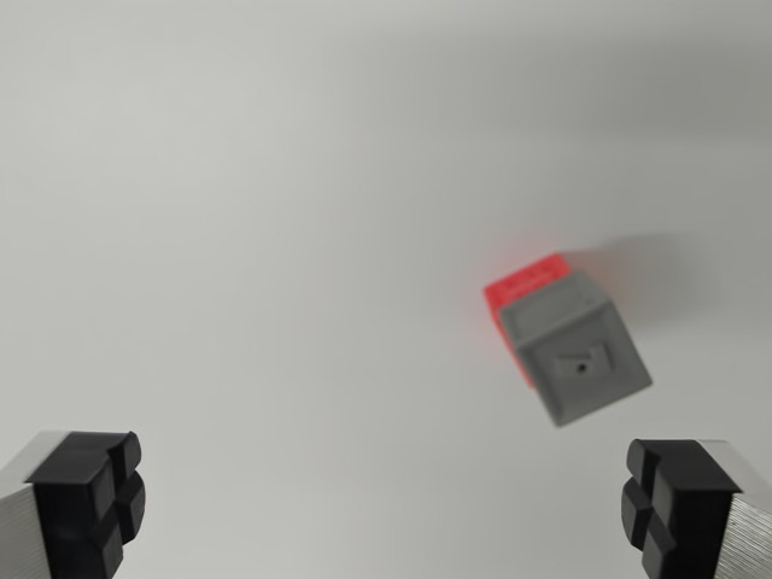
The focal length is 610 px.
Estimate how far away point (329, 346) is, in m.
0.429
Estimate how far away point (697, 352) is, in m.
0.424
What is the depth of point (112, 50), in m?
0.367
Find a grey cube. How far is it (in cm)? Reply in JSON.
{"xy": [572, 344], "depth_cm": 30.9}
